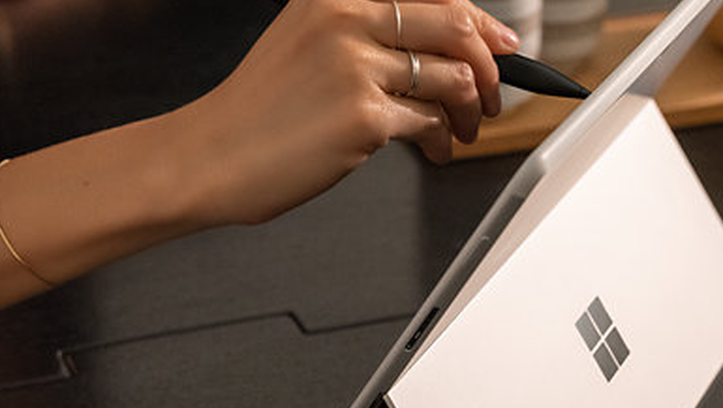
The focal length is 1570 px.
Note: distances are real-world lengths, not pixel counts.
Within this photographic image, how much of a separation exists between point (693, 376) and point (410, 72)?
0.78 ft

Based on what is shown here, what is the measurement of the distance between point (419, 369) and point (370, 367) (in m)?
0.25

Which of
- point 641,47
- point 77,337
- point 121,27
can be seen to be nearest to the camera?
point 641,47

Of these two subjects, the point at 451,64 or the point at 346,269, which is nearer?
the point at 451,64

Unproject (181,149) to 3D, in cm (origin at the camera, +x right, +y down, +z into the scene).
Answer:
(-9, -3, 77)

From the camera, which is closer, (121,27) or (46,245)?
(46,245)

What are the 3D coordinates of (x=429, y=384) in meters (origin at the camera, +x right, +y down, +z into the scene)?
(0.03, 0.08, 0.68)

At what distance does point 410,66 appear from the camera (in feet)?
2.58

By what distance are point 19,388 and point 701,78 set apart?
60 cm

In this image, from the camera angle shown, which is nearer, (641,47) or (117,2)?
(641,47)

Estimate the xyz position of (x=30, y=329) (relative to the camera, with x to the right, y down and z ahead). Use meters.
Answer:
(-0.20, 0.08, 0.97)

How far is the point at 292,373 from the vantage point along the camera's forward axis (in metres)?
0.92

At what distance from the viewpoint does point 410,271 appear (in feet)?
3.36

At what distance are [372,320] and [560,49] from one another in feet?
1.23

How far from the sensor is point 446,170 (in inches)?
44.8

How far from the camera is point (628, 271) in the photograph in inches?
32.5

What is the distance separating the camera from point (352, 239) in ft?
3.48

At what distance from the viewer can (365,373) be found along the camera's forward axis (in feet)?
3.03

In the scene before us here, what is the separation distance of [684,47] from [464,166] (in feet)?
0.92

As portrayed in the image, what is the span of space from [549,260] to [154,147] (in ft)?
0.66

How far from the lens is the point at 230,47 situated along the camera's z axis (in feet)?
4.38

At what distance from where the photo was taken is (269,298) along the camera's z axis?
1.00 metres

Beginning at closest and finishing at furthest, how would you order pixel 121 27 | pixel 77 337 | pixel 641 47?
pixel 641 47 < pixel 77 337 < pixel 121 27
